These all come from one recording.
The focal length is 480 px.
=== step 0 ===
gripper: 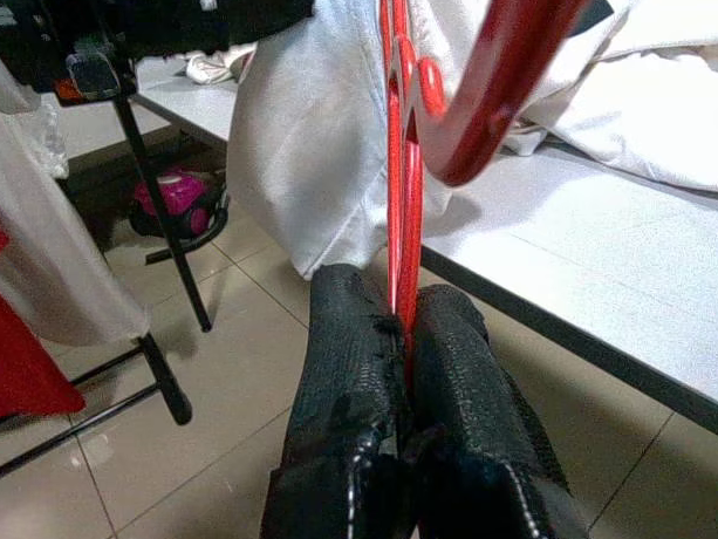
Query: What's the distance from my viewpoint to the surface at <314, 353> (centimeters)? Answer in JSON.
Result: {"value_cm": 6.7}
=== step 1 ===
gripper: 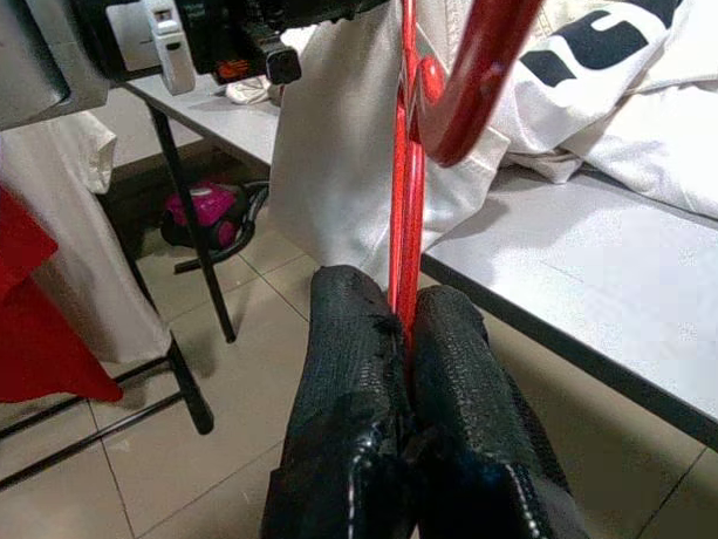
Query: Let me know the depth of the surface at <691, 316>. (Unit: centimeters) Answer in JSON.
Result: {"value_cm": 23.3}
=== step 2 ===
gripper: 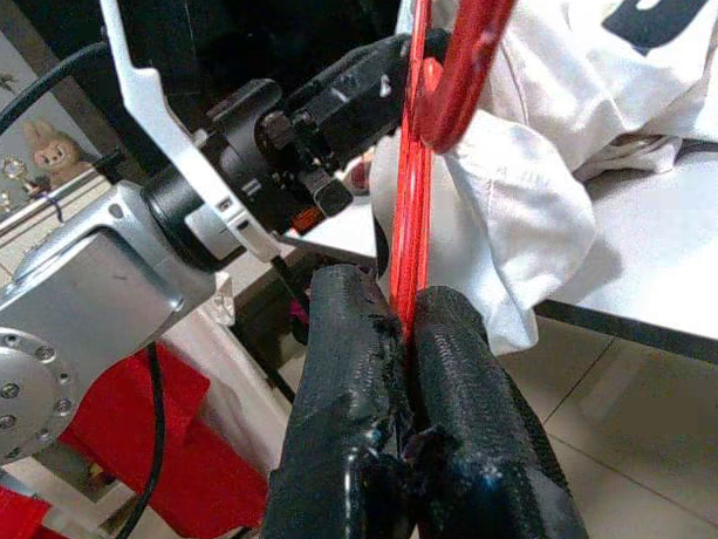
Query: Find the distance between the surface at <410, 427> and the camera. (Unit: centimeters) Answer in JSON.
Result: {"value_cm": 6.3}
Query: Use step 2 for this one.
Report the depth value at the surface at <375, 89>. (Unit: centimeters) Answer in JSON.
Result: {"value_cm": 18.9}
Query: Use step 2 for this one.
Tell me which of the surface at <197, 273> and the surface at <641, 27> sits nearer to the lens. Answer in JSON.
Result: {"value": "surface at <197, 273>"}
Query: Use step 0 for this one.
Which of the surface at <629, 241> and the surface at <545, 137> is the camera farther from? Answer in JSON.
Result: {"value": "surface at <545, 137>"}
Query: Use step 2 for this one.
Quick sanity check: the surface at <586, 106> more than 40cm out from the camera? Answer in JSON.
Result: {"value": false}
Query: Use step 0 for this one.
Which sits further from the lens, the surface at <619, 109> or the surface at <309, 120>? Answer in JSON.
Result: {"value": "surface at <619, 109>"}
